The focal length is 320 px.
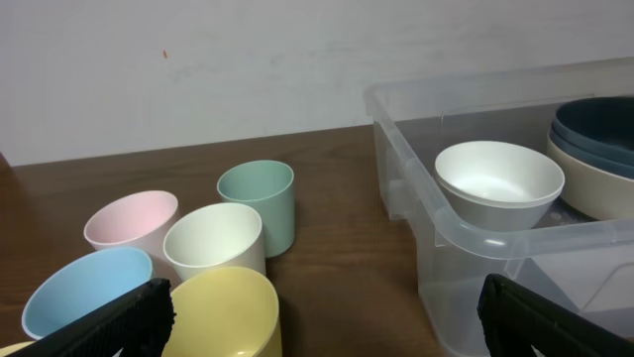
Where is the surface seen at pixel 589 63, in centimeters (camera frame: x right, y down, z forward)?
(31.2, -13.3, 36.7)

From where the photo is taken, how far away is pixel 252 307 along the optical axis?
0.734 ft

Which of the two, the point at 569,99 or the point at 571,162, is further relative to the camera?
the point at 569,99

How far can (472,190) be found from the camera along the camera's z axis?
1.156ft

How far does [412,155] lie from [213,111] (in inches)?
17.30

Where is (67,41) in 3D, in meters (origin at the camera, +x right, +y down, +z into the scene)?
(-0.393, -0.216, 0.497)

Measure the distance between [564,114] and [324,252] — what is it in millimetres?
305

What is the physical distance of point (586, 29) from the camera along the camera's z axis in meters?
0.537

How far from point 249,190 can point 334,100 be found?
0.288 metres

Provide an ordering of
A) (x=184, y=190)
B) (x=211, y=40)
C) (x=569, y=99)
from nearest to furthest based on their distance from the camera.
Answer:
(x=569, y=99) < (x=184, y=190) < (x=211, y=40)

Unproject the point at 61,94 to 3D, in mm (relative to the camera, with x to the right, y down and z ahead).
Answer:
(-435, -143, 537)

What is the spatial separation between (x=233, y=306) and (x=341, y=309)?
3.88 inches

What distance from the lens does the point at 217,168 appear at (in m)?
0.518

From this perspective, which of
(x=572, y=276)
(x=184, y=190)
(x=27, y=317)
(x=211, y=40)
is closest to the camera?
(x=572, y=276)

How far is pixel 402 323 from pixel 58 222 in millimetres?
456

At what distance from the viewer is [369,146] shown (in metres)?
0.535

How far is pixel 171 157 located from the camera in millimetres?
569

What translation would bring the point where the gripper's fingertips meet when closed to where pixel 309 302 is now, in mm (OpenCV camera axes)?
(-8, 77, 194)

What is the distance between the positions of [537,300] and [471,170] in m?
0.318

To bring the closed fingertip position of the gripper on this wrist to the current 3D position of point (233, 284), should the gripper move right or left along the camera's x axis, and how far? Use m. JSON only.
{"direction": "left", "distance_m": 0.058}

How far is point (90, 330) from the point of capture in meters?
0.064

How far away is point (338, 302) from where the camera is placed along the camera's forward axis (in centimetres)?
28.6

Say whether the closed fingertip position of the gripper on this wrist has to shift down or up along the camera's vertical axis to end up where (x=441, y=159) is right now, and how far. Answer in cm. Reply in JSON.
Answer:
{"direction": "up", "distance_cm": 5.6}

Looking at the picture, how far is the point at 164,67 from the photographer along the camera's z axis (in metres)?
0.527

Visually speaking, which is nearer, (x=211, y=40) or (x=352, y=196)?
(x=352, y=196)

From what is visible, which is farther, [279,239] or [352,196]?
[352,196]

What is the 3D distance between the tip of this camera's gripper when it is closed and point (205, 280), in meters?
0.150
